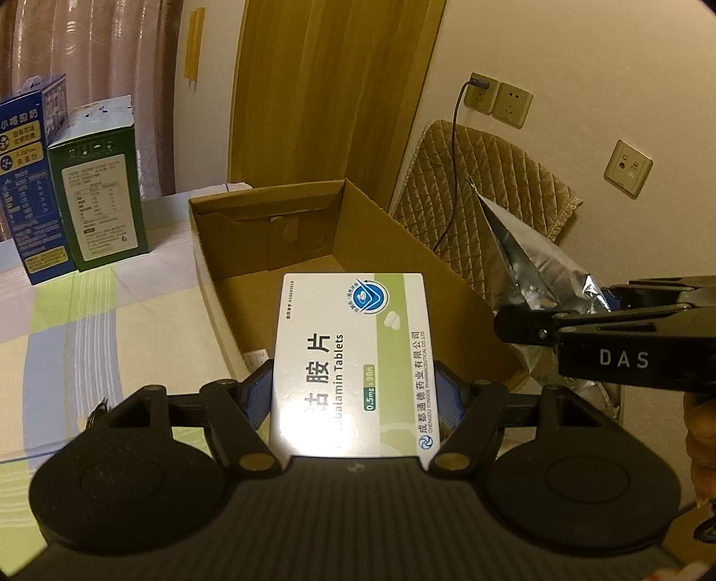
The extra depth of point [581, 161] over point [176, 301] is 14 centimetres.
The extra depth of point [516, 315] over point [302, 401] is 4 centimetres.
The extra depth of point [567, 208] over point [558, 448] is 48 centimetres.
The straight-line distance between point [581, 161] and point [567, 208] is 12 centimetres.
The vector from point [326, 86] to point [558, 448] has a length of 74 centimetres.
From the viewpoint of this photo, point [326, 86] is 63 centimetres away.
